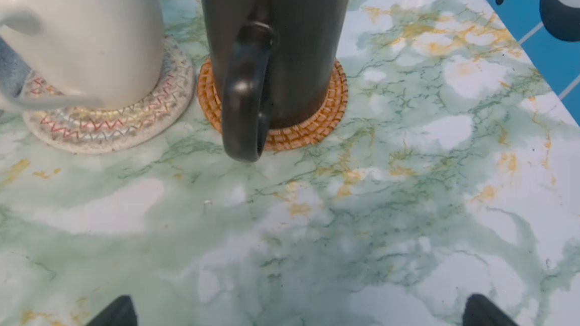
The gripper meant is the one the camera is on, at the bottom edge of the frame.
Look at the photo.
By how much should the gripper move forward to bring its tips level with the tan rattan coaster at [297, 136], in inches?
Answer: ~5.2 in
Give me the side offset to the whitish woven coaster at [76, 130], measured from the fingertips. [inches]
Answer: left 5.2 in
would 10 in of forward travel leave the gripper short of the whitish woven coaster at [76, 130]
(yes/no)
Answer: no
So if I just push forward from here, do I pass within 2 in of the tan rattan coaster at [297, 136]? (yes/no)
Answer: yes
